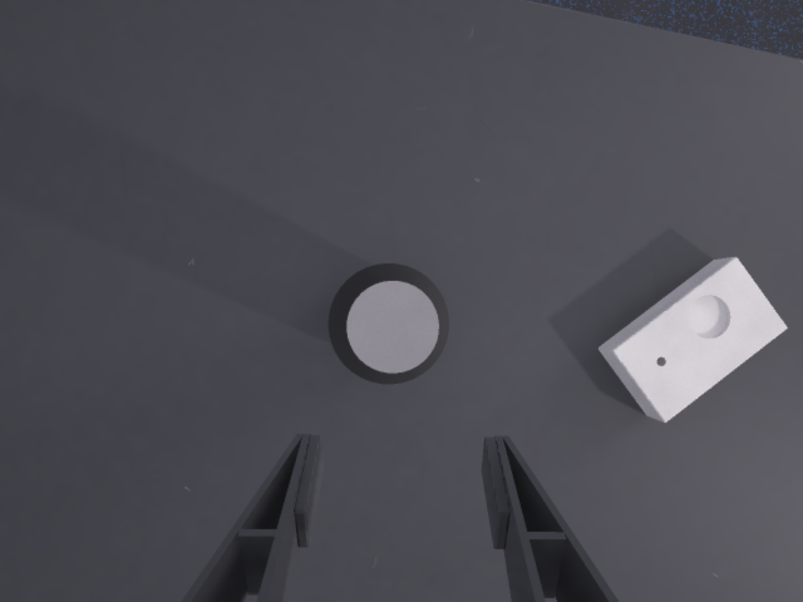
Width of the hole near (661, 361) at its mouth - 0.5 cm
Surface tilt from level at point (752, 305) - 0 deg
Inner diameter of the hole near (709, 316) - 2.3 cm
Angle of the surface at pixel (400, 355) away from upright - 90 deg
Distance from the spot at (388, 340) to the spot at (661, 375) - 18.2 cm
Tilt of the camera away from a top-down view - 3 deg
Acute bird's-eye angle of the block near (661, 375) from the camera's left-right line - 36 deg
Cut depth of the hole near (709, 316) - 0.3 cm
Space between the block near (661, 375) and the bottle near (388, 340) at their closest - 9.6 cm
